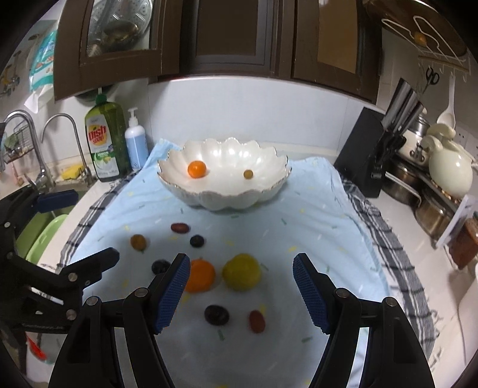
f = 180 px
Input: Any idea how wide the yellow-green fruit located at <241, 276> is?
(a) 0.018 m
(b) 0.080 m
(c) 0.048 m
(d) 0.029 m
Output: (c) 0.048 m
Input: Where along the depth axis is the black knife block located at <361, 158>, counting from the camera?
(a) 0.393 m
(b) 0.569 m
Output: (a) 0.393 m
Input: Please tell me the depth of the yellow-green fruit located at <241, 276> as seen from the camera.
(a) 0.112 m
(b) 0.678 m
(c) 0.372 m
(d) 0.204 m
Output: (d) 0.204 m
